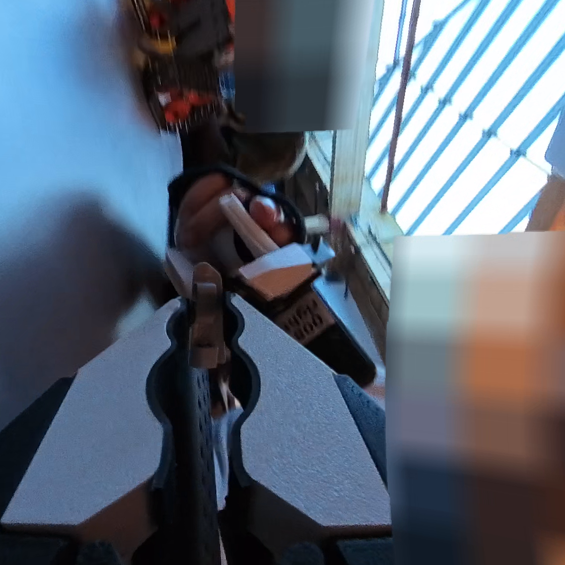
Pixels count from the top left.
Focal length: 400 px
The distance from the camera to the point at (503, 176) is five hundred seventy-one centimetres.
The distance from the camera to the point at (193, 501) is twenty-three centimetres.
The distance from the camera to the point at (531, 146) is five hundred forty-six centimetres.
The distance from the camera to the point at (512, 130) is five hundred eighty centimetres.
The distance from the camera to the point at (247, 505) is seven centimetres.
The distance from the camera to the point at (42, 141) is fifteen centimetres.
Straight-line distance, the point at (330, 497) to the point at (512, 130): six hundred fifty-eight centimetres.
